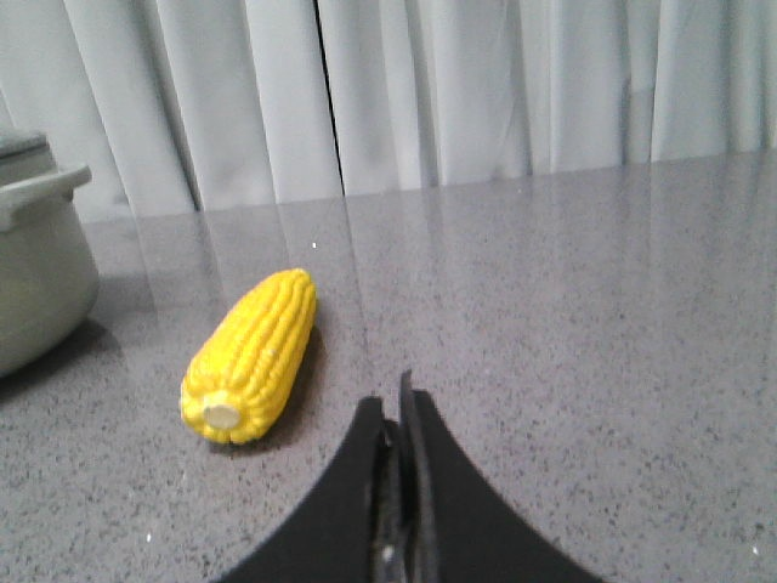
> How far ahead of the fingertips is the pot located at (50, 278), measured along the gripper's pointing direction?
10.5 inches
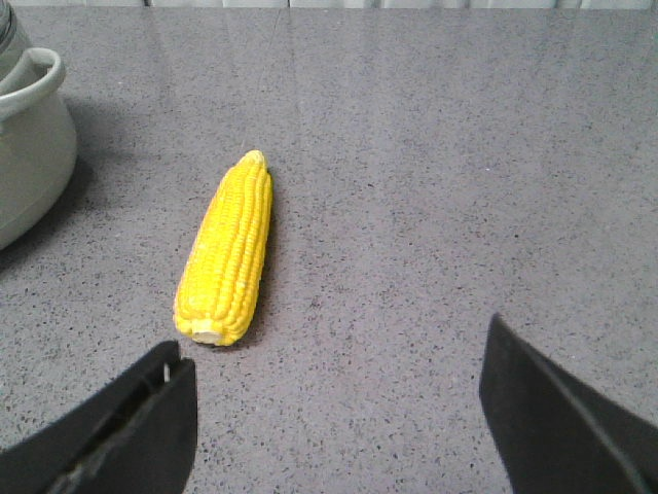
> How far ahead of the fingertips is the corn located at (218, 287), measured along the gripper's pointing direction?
7.3 inches
